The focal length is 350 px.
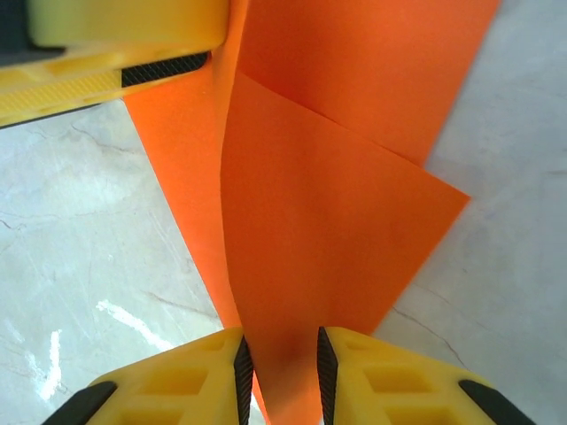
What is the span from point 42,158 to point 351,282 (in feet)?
0.37

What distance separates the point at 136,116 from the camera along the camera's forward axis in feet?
0.33

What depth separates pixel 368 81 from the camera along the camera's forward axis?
75 millimetres

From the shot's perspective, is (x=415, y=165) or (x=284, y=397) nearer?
(x=415, y=165)

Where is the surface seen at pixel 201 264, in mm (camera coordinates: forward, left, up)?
(105, 23, -15)

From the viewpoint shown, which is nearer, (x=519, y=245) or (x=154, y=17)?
(x=154, y=17)

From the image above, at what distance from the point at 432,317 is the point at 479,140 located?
43 millimetres

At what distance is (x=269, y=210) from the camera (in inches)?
3.32

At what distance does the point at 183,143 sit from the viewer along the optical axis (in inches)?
3.77

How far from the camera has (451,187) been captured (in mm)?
77

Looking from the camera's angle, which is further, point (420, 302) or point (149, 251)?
point (149, 251)

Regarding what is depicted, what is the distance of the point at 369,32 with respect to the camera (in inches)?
2.85

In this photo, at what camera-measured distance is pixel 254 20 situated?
76 mm

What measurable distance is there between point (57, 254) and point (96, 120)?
0.05 meters

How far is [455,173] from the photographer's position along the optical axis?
3.03 inches

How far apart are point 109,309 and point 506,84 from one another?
0.443 ft

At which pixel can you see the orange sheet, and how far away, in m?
[337,203], 0.081 m

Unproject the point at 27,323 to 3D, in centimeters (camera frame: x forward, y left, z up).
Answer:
(14.4, 10.5, -4.6)
